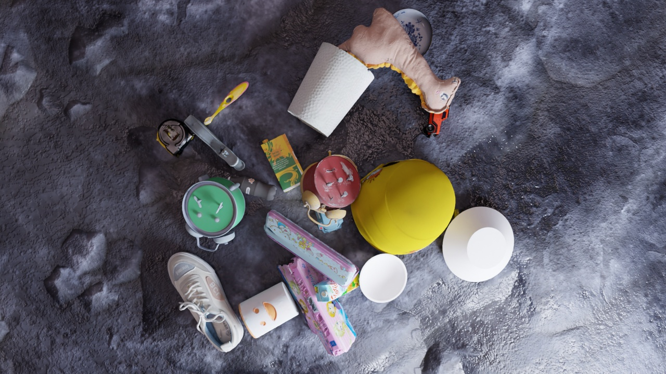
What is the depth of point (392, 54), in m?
1.01
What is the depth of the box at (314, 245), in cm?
99.0
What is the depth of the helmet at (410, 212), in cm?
102.2
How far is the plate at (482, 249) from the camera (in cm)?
106.5
